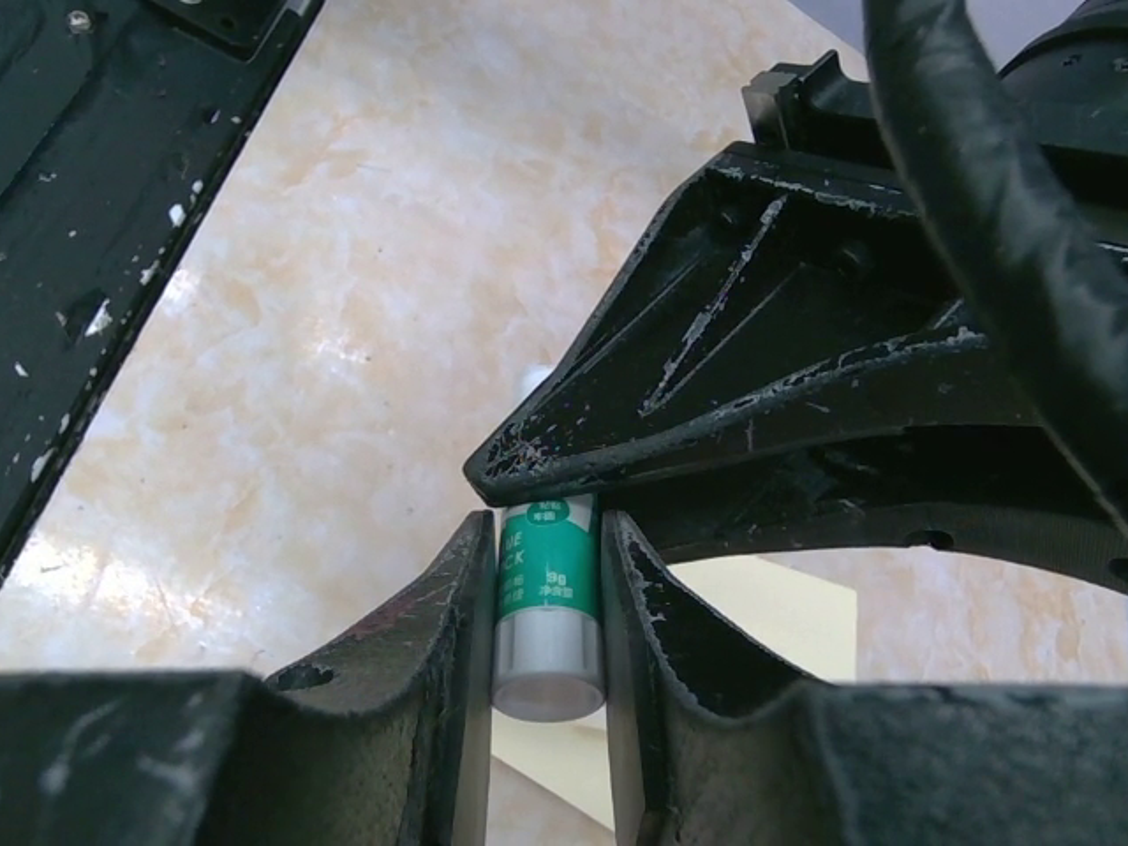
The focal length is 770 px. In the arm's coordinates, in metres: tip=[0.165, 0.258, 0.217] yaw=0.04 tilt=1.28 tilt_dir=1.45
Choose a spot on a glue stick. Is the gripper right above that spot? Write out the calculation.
Glue stick: pixel (549, 651)
Spot straight below the gripper: (553, 533)
Offset right in the picture ≈ -0.009 m
Offset up in the picture ≈ -0.024 m
Picture right, in the arm's axes = (cos(yaw), sin(yaw)) = (cos(0.04), sin(0.04)) = (0.999, 0.040)
Picture up, in the arm's axes = (-sin(yaw), cos(yaw)) = (-0.040, 0.999)
Move = offset right * picture right + offset up * picture up = -0.009 * (0.999, 0.040) + (-0.024) * (-0.040, 0.999) = (-0.008, -0.024) m
Goal = tip + move = (0.165, 0.258) + (-0.008, -0.024) = (0.157, 0.234) m
Distance to move = sqrt((-0.008)^2 + (-0.024)^2) = 0.025 m
Lined up (within 0.02 m)? 0.025 >= 0.02, so no
